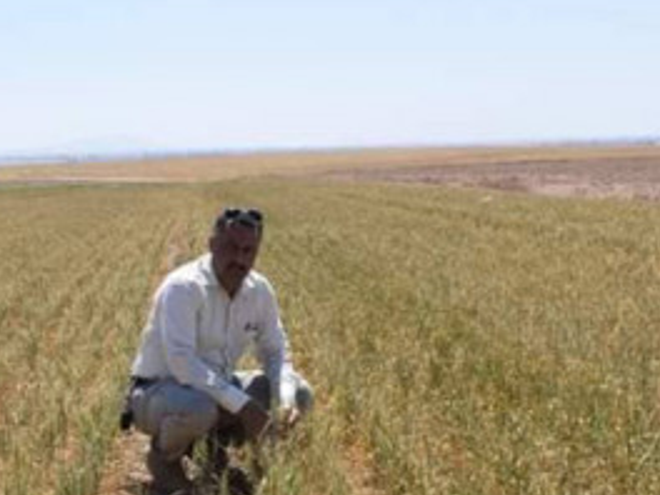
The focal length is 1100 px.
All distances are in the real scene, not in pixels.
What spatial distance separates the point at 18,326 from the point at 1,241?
13.2 meters

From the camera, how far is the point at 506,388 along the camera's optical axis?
736cm

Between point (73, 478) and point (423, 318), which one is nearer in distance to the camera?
point (73, 478)

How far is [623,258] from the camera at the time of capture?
52.7 ft

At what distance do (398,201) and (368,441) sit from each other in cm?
3004

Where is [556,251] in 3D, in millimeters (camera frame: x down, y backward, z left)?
(62, -17291, -3240)

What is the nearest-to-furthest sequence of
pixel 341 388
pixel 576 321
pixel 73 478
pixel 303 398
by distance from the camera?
1. pixel 73 478
2. pixel 303 398
3. pixel 341 388
4. pixel 576 321

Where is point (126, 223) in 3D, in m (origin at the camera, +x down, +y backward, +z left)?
(-0.66, -29.70, 5.52)

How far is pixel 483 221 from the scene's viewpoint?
24.8 meters

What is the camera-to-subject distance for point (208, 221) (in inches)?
1146

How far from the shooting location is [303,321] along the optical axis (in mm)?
10830

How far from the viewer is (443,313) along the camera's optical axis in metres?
10.8

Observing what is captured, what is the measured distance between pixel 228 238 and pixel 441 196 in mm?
34084

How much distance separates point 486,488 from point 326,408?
2103mm

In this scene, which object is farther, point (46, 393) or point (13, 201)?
point (13, 201)

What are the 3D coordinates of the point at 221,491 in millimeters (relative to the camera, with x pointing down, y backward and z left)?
(1146, -5177, 509)

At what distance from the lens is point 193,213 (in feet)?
110

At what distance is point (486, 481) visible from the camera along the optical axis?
520 centimetres

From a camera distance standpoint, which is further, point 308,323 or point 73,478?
point 308,323

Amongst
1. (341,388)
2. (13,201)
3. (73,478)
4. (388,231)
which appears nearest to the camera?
(73,478)

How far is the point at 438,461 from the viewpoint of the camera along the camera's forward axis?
5.64 m

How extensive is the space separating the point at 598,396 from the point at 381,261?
9.37 meters

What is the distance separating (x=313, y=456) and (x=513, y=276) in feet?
27.8
